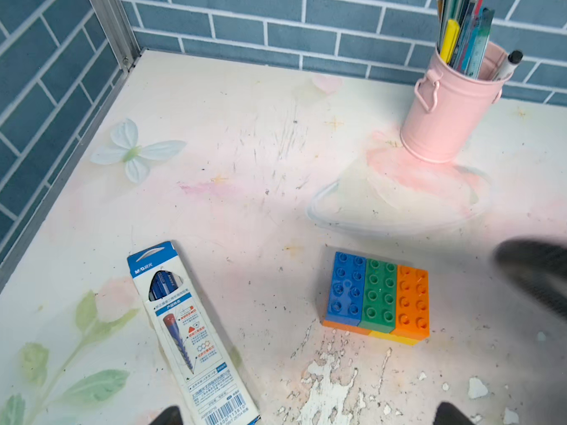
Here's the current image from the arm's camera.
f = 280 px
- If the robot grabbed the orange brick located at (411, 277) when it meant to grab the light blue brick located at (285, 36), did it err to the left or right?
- Right
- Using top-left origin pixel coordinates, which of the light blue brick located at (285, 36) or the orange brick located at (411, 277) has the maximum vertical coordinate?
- The orange brick
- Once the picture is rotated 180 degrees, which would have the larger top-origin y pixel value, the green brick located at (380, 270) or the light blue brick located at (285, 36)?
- The light blue brick
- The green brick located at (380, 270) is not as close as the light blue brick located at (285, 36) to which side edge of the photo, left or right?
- Left
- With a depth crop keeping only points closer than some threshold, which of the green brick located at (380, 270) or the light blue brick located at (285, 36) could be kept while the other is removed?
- The green brick
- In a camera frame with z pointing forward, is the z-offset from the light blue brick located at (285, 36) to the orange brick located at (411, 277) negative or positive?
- Negative
